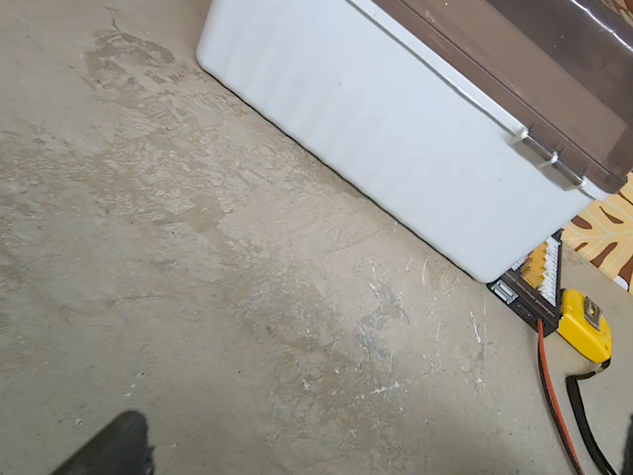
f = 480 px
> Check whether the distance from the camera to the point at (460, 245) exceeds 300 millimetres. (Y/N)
Y.
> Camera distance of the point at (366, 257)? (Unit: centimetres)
37.0 centimetres.
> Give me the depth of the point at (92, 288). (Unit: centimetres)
26.4 centimetres.
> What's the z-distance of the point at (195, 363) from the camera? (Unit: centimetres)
26.6 centimetres.
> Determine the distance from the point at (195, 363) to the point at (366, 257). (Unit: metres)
0.150 metres.
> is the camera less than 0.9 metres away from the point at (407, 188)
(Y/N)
Y.
